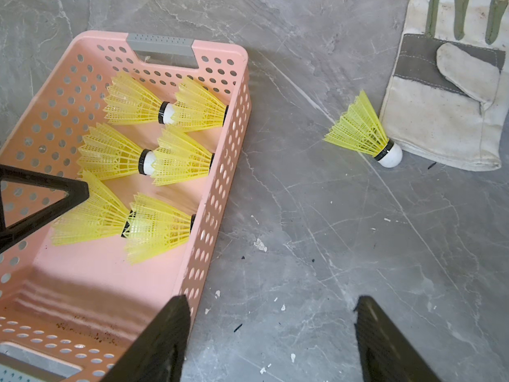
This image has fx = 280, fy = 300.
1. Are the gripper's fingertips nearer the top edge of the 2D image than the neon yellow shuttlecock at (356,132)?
no
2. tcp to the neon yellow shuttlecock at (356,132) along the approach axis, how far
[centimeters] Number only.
20.1
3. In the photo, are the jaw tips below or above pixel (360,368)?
above
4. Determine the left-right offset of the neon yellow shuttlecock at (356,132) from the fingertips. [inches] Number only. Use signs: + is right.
3.6
